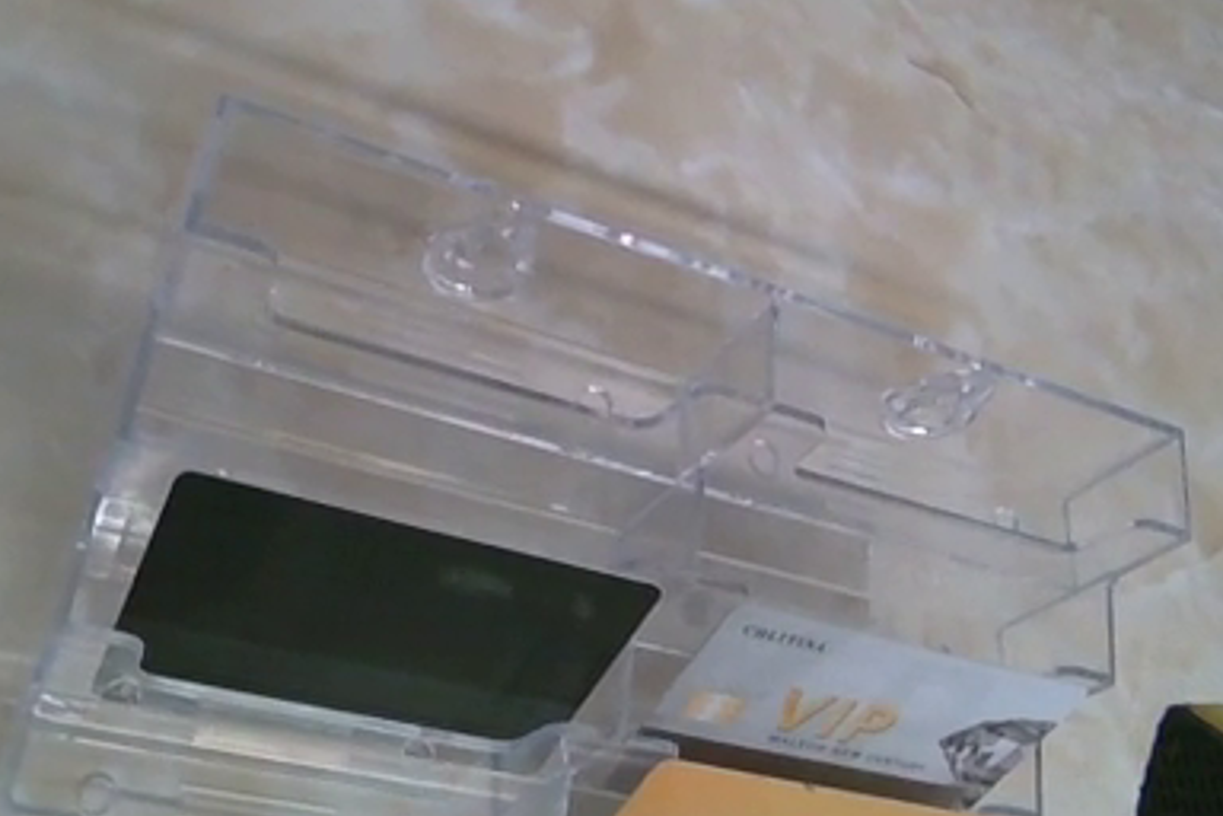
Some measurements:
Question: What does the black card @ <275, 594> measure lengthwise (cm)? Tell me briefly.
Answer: Approximately 8.5 cm.

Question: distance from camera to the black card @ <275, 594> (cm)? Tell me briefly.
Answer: About 20.7 cm from the camera.

